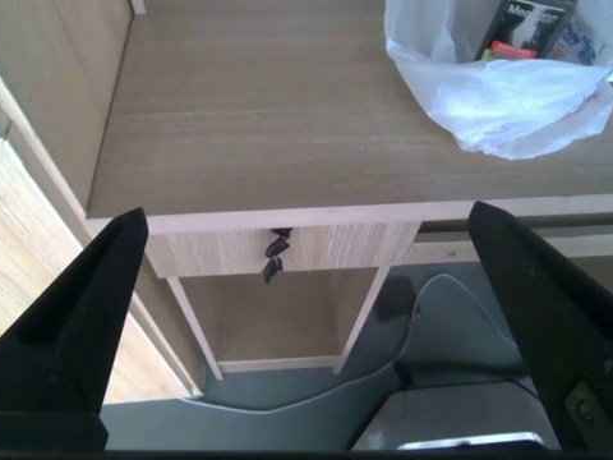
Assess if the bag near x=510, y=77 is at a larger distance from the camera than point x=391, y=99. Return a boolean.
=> false
